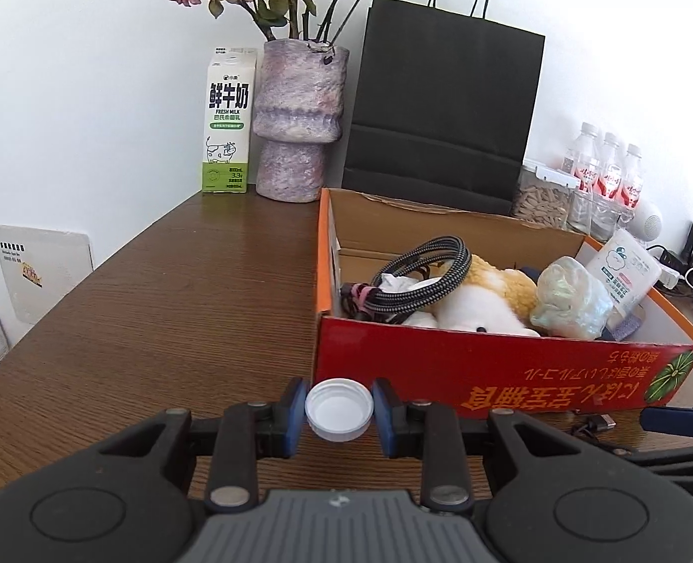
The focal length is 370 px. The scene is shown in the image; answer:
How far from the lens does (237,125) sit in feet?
1.675

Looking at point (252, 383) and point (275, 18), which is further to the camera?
point (275, 18)

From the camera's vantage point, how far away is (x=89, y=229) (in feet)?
2.306

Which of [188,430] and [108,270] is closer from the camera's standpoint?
[188,430]

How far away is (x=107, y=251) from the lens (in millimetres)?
727

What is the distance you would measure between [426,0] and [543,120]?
0.288 metres

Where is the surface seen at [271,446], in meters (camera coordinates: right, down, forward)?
(-0.020, 0.045, 0.093)

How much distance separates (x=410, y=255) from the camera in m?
0.313

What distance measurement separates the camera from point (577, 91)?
519 millimetres

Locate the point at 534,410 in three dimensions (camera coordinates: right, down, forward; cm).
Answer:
(12.1, 8.2, 20.9)

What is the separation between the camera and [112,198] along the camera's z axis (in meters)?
0.666

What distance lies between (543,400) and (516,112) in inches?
16.39

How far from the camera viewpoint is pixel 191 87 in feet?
1.849

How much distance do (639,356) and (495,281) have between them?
0.405ft

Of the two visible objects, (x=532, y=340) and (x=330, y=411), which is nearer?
(x=330, y=411)

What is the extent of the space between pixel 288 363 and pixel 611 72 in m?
0.744

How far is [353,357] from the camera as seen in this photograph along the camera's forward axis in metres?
0.176

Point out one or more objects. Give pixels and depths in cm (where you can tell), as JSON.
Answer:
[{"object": "white cap", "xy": [339, 417], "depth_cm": 12.4}, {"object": "box", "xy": [494, 361], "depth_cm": 18.2}, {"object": "cable", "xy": [597, 423]}]
